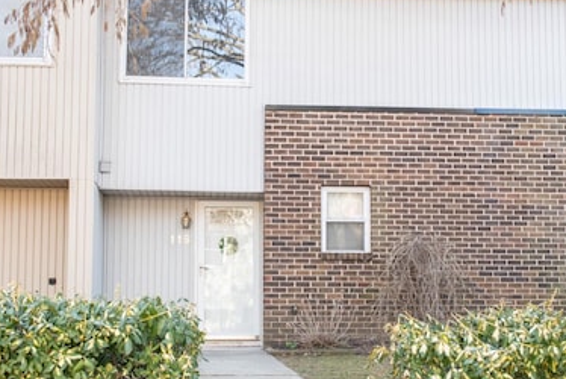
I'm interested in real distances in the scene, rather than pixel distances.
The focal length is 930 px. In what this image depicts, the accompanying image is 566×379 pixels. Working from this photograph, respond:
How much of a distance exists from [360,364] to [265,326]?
224 cm

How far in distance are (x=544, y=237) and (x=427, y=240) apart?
1724 mm

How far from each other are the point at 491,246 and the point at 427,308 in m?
1.36

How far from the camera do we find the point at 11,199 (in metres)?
13.2

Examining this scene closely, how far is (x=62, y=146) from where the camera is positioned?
12354mm

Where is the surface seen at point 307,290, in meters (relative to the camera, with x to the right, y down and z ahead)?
(0.34, 1.36, 12.76)

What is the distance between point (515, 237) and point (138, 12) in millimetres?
6119

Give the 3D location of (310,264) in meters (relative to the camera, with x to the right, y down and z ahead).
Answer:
(0.39, 1.02, 12.79)

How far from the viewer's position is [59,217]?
43.2ft

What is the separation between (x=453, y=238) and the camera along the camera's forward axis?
12.9 metres

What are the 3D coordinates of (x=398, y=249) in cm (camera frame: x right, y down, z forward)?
(156, 81, 1255)

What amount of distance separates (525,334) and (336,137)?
7320mm

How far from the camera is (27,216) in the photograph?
43.3 feet

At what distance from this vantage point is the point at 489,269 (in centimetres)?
1285

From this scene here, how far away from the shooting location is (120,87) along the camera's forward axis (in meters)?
12.9

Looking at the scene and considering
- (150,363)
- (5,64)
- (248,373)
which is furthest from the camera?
(5,64)

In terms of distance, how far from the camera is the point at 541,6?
13.3 metres

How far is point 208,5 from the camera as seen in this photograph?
519 inches

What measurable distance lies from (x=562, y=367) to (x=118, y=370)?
2665 millimetres

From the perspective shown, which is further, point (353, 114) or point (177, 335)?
point (353, 114)

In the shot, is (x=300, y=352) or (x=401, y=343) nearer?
(x=401, y=343)

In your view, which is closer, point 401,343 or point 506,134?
point 401,343

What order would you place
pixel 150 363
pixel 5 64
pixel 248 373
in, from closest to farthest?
pixel 150 363, pixel 248 373, pixel 5 64
